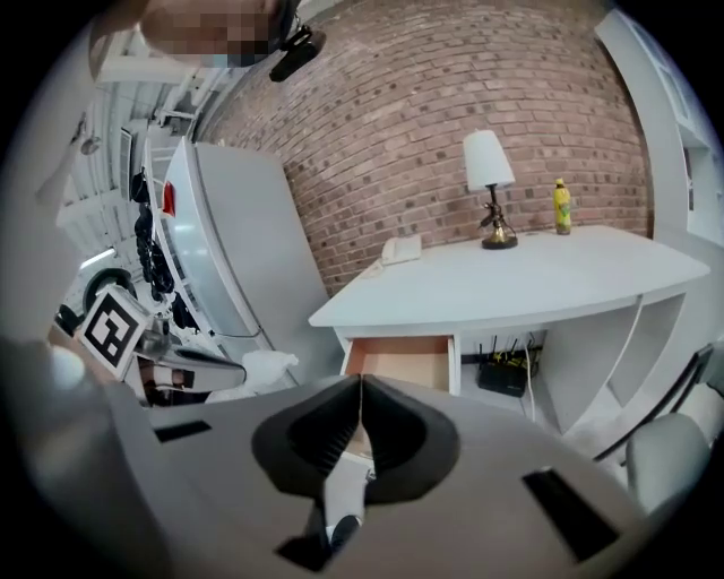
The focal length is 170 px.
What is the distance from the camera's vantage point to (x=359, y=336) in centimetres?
45.8

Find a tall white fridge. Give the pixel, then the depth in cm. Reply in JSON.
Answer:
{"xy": [232, 244], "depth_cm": 55.7}

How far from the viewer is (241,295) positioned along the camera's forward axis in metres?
0.582

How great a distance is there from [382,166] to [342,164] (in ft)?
0.721

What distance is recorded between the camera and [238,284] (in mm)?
572

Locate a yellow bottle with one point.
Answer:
(560,208)

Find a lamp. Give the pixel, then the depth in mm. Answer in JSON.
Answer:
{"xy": [489, 187], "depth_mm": 437}

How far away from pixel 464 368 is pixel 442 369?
2.088 ft

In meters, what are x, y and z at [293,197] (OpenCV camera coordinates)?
(-0.440, -0.584, 0.942)

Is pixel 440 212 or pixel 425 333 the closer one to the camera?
pixel 425 333

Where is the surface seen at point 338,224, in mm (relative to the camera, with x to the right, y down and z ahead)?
(-143, -376, 922)

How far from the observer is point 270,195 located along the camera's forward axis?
0.738 m

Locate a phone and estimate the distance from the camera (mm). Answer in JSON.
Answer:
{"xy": [402, 249], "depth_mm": 710}

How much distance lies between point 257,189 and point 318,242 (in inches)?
18.04

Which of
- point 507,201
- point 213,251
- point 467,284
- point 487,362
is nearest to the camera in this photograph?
point 467,284

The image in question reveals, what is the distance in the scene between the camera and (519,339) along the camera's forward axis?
0.716 metres

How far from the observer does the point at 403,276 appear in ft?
1.759

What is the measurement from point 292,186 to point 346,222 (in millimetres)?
438

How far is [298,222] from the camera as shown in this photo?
2.977 feet

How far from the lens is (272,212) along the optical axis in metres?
0.743

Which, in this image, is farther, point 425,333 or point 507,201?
point 507,201
